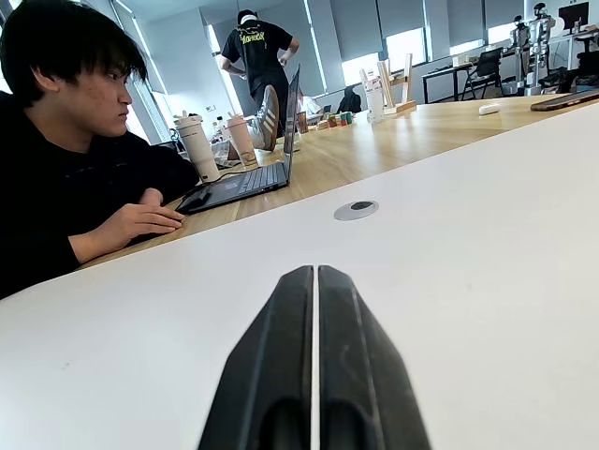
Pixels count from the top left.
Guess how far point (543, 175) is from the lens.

29 cm

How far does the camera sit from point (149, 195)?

70 cm

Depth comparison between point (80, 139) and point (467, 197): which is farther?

point (80, 139)

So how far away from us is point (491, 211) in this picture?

26 cm

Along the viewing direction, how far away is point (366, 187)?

42 cm

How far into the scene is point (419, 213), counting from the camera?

30 cm

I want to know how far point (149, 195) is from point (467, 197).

69 cm

